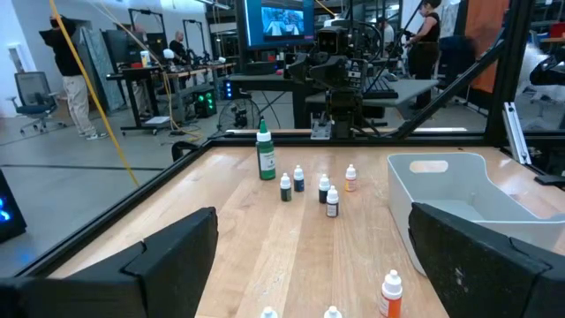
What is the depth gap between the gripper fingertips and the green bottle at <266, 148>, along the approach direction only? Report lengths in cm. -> Around 43 cm.
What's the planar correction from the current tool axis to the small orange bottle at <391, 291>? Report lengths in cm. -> Right 9 cm, down 14 cm.
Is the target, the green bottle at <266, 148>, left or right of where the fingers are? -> Left.
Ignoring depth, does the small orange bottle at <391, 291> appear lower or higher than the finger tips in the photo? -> Lower.
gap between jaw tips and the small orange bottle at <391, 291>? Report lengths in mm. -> Around 200 mm.
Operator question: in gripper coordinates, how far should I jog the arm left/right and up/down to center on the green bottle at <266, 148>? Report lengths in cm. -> Left 5 cm, down 11 cm.
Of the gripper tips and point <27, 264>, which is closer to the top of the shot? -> The gripper tips.
